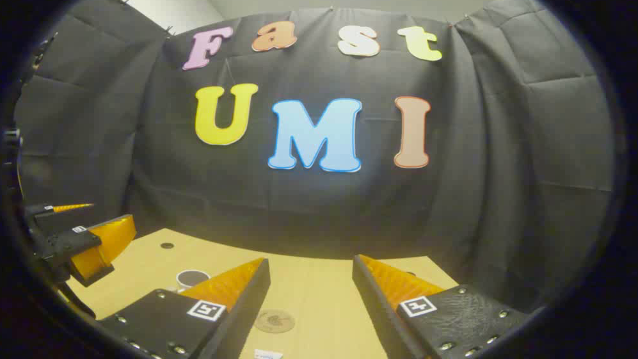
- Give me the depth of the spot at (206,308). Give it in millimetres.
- about 64 mm
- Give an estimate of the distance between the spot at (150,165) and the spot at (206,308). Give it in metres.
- about 1.109 m
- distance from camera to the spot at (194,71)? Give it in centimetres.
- about 77.6 cm
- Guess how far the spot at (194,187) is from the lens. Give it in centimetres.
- about 81.1 cm
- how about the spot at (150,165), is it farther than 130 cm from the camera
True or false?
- false
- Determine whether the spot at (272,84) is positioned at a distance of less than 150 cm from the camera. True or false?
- true
